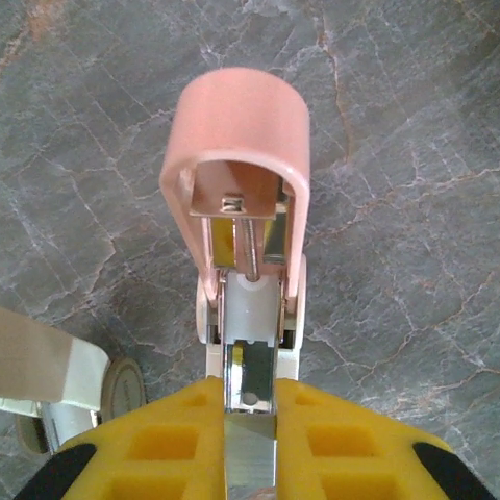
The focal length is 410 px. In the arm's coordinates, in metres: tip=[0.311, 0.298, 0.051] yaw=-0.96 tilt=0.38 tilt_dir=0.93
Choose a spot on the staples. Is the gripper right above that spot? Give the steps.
Staples: pixel (251, 453)
Going straight down, the gripper lands at: (260, 377)
Error right in the picture ~ 0.000 m
Error up in the picture ~ -0.012 m
Picture right, in the arm's axes = (cos(yaw), sin(yaw)) = (cos(-0.96), sin(-0.96)) = (0.574, -0.819)
Picture up, in the arm's axes = (-sin(yaw), cos(yaw)) = (0.819, 0.574)
Move = error right * picture right + error up * picture up = 0.000 * (0.574, -0.819) + (-0.012) * (0.819, 0.574) = (-0.010, -0.007) m
New position = tip + move = (0.311, 0.298) + (-0.010, -0.007) = (0.301, 0.291) m
Length of the move = sqrt((-0.010)**2 + (-0.007)**2) = 0.012 m
Lined up (within 0.02 m)? 0.012 < 0.02, so yes
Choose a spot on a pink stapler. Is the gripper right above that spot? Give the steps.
Pink stapler: pixel (240, 156)
Going straight down, the gripper lands at: (260, 377)
Error right in the picture ~ 0.004 m
Error up in the picture ~ 0.050 m
Picture right, in the arm's axes = (cos(yaw), sin(yaw)) = (cos(-0.96), sin(-0.96)) = (0.574, -0.819)
Picture up, in the arm's axes = (-sin(yaw), cos(yaw)) = (0.819, 0.574)
Move = error right * picture right + error up * picture up = 0.004 * (0.574, -0.819) + 0.050 * (0.819, 0.574) = (0.043, 0.025) m
New position = tip + move = (0.311, 0.298) + (0.043, 0.025) = (0.354, 0.323) m
Length of the move = sqrt(0.043**2 + 0.025**2) = 0.050 m
Lined up (within 0.02 m)? 0.050 >= 0.02, so no
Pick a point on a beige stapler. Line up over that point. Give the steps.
Beige stapler: pixel (0, 349)
Going straight down, the gripper lands at: (260, 377)
Error right in the picture ~ -0.042 m
Error up in the picture ~ 0.018 m
Picture right, in the arm's axes = (cos(yaw), sin(yaw)) = (cos(-0.96), sin(-0.96)) = (0.574, -0.819)
Picture up, in the arm's axes = (-sin(yaw), cos(yaw)) = (0.819, 0.574)
Move = error right * picture right + error up * picture up = -0.042 * (0.574, -0.819) + 0.018 * (0.819, 0.574) = (-0.009, 0.045) m
New position = tip + move = (0.311, 0.298) + (-0.009, 0.045) = (0.302, 0.343) m
Length of the move = sqrt((-0.009)**2 + 0.045**2) = 0.046 m
Lined up before the move (within 0.02 m)? 0.046 >= 0.02, so no
